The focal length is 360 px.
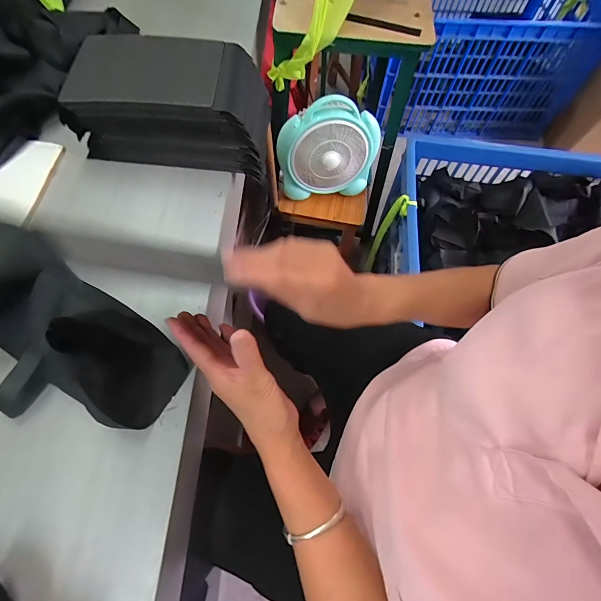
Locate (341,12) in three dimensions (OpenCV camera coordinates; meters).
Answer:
(0.081, -0.567, 0.691)

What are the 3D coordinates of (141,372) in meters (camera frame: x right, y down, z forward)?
(-0.179, 0.080, 0.399)

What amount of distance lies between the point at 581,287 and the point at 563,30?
1.489 meters

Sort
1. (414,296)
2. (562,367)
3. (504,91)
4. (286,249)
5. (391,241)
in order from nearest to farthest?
(562,367) < (286,249) < (414,296) < (391,241) < (504,91)

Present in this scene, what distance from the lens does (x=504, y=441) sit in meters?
0.223

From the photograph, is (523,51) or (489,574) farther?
(523,51)

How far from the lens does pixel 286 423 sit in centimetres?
33.0

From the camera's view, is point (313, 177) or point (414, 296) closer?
point (414, 296)

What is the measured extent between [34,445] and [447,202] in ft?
3.094

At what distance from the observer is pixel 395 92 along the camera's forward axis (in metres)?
1.392

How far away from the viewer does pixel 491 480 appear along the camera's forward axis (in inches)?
9.13

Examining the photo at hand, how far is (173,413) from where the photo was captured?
0.428 metres

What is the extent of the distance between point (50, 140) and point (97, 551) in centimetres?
59.8

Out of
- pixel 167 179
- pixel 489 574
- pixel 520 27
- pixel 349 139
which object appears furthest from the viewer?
pixel 520 27

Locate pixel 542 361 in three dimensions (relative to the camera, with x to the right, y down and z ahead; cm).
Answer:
(15.7, 4.0, 23.4)

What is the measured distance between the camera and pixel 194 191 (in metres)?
0.572

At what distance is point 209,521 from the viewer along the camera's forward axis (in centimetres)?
47.2

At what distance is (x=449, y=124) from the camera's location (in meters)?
1.550

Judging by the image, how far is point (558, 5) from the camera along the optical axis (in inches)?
56.92

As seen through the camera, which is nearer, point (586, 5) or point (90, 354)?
point (90, 354)

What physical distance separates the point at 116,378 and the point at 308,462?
0.727 feet

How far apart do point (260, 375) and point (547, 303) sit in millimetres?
226

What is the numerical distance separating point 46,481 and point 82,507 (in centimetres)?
5.0
